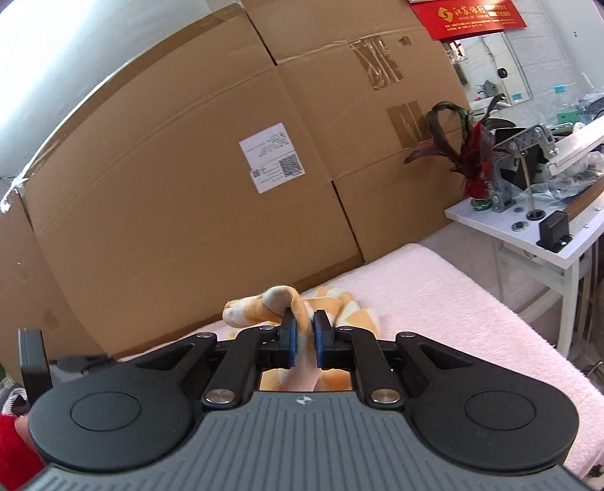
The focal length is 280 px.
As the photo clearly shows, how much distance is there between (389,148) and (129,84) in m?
0.489

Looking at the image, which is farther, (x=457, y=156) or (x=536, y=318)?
(x=536, y=318)

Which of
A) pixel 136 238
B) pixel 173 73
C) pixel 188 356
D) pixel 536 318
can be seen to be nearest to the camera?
pixel 188 356

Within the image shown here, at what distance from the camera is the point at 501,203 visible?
37.0cm

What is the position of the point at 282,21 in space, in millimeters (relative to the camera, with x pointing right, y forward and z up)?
(-44, 359, 398)

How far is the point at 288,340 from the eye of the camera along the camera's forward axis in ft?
0.305

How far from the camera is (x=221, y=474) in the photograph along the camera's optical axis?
3.6 centimetres

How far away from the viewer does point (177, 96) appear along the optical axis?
0.379 metres

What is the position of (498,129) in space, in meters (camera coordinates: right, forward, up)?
(0.309, 0.343, 0.199)

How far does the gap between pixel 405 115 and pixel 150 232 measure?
0.497 metres

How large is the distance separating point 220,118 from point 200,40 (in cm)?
16.8

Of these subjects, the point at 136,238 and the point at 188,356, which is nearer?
the point at 188,356

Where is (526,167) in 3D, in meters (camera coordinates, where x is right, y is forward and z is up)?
(0.302, 0.286, 0.116)

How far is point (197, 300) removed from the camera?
0.488 metres

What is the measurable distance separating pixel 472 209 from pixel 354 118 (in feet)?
0.866

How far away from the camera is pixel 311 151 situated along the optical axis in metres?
0.425

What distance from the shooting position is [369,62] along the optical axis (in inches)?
15.64

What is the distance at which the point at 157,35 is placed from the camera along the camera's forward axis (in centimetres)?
96.1

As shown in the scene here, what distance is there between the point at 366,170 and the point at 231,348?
41.9 centimetres

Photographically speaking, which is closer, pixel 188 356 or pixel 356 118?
pixel 188 356

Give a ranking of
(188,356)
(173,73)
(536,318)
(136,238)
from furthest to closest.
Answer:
(536,318), (136,238), (173,73), (188,356)

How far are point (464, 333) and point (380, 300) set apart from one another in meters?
0.138

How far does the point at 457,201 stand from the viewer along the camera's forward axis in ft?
1.609
